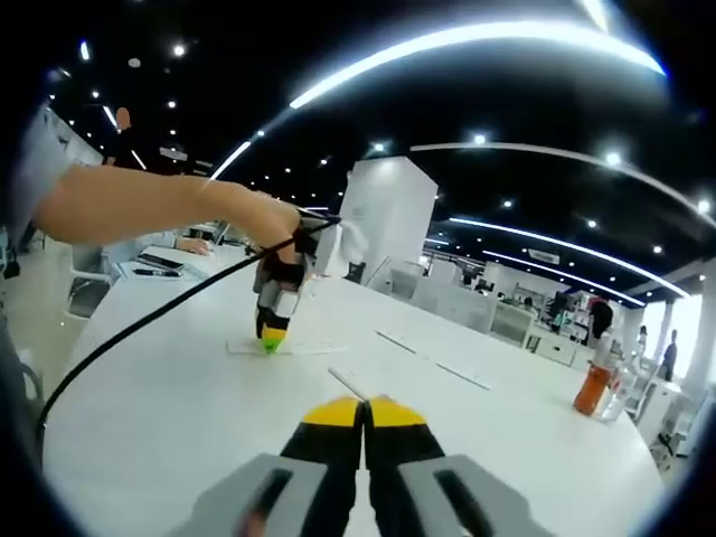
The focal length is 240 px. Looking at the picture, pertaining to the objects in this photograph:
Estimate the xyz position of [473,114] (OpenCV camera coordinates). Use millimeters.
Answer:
(1288, -1915, 1941)

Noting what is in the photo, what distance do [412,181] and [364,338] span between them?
119.56 inches

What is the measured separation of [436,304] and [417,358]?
989 millimetres

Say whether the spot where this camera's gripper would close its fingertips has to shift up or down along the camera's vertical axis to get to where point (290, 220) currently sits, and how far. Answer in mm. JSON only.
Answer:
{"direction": "up", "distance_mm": 120}

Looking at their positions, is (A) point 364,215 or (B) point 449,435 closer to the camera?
(B) point 449,435

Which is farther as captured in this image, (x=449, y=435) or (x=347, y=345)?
(x=347, y=345)

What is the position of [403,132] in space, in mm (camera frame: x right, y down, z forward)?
(589, -2069, 2730)

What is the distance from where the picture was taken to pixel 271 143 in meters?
3.697

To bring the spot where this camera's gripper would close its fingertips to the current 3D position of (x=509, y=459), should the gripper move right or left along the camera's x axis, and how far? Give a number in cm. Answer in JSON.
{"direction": "right", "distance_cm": 15.4}

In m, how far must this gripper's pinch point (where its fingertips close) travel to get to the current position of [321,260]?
0.149

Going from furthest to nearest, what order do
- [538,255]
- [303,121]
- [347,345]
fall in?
1. [538,255]
2. [303,121]
3. [347,345]

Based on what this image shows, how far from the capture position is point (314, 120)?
2859mm

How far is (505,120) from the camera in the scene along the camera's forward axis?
1.789 metres

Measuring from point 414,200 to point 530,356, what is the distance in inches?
111.49

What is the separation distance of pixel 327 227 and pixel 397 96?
2.817 meters

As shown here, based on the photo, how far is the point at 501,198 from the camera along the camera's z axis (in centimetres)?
352.5

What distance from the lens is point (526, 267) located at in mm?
4745

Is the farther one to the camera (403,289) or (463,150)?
(463,150)

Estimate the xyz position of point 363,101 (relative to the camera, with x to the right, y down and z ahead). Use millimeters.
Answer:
(32, -2260, 2292)

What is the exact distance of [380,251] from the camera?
115.88 inches

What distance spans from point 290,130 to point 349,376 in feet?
13.474

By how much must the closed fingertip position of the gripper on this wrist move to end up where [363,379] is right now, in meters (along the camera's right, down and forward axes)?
(-0.008, 0.077, 0.174)

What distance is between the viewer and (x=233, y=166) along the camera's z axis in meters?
4.364

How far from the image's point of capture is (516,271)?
192.60 inches

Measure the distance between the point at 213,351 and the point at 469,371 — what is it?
45.5 cm

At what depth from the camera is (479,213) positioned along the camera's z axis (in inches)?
173.13

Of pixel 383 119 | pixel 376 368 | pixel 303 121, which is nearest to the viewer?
pixel 376 368
